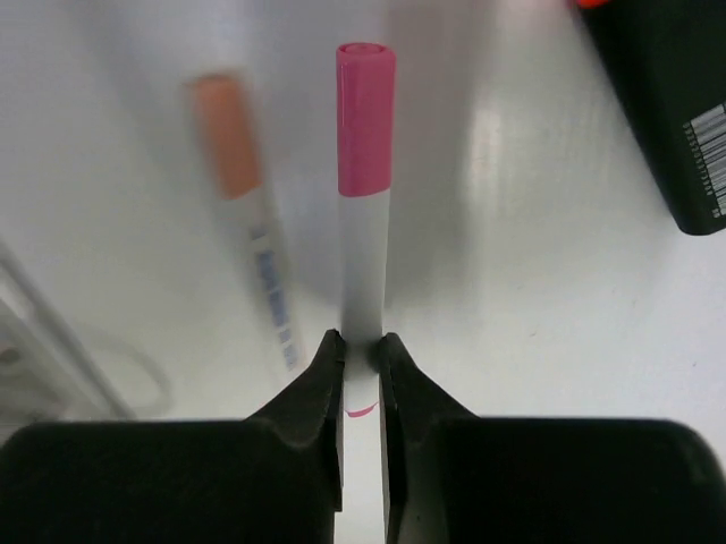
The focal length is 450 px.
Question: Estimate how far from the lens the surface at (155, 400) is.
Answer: Its depth is about 8.2 inches.

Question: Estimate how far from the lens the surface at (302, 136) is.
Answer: Its depth is about 4.9 inches.

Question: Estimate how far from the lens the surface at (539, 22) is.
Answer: Its depth is about 4.0 inches.

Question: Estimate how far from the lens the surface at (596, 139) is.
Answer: Its depth is about 4.7 inches.

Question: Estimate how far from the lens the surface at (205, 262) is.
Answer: Its depth is about 6.1 inches.

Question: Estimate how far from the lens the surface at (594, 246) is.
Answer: Its depth is about 5.5 inches.

